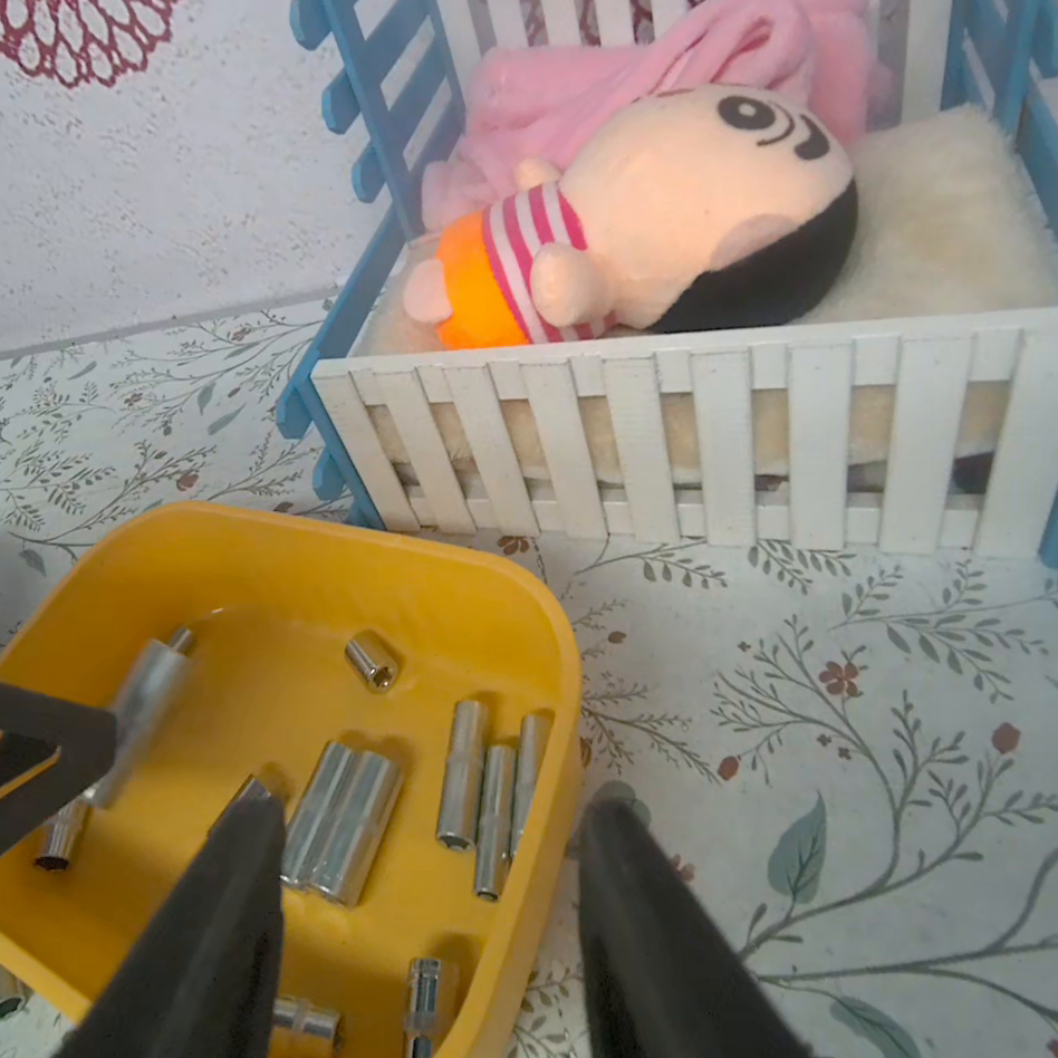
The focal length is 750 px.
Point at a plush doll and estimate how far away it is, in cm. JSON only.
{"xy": [692, 225], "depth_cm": 27.7}
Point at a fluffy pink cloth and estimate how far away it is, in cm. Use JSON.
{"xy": [773, 35], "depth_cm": 32.2}
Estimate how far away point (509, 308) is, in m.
0.31
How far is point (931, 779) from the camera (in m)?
0.24
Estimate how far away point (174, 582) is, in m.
0.38
